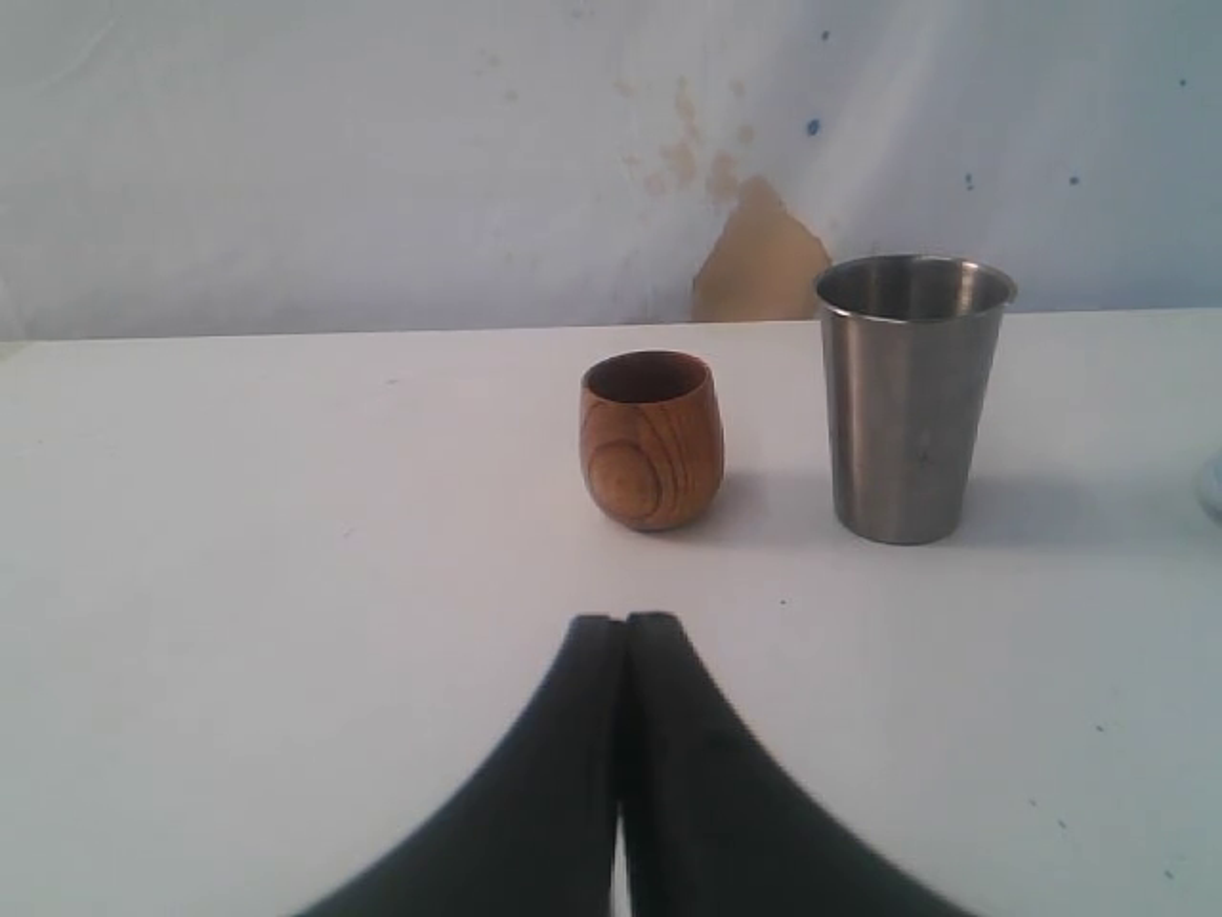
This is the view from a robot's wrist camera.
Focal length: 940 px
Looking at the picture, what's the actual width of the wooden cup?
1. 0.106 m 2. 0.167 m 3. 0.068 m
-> 3. 0.068 m
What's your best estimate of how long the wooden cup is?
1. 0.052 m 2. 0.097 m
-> 2. 0.097 m
